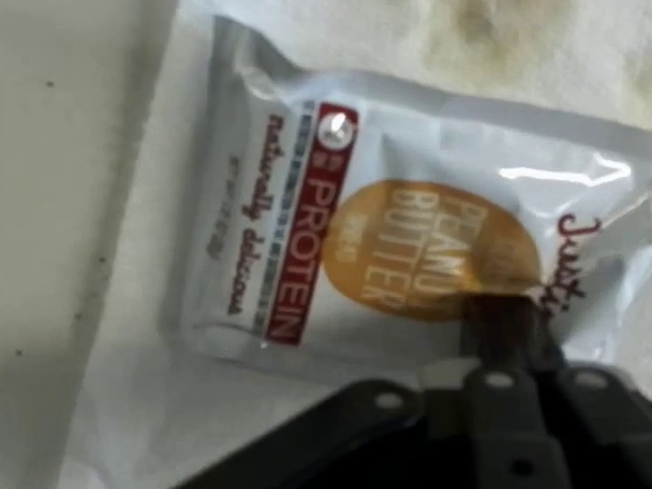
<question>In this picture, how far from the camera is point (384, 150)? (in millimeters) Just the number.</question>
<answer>158</answer>
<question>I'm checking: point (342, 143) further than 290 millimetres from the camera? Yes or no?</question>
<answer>no</answer>
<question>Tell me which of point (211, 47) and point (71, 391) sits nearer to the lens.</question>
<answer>point (211, 47)</answer>
